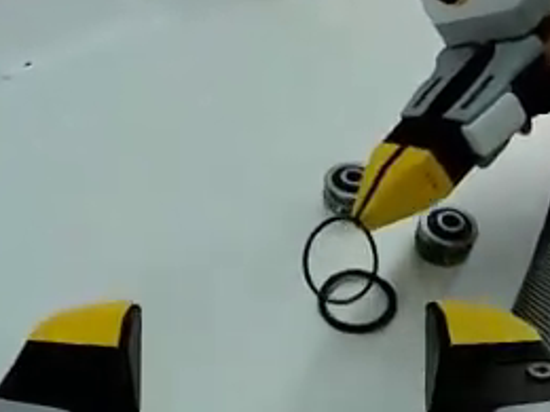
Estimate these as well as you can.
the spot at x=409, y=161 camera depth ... 21.1 cm
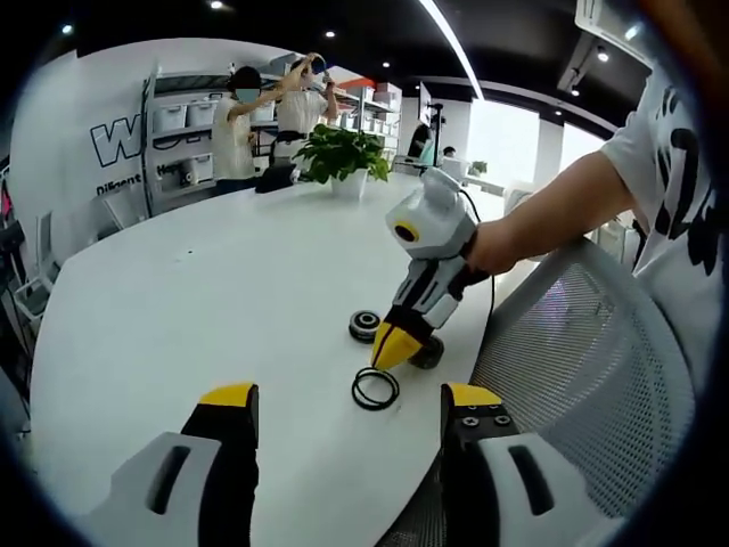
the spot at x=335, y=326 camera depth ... 30.8 cm
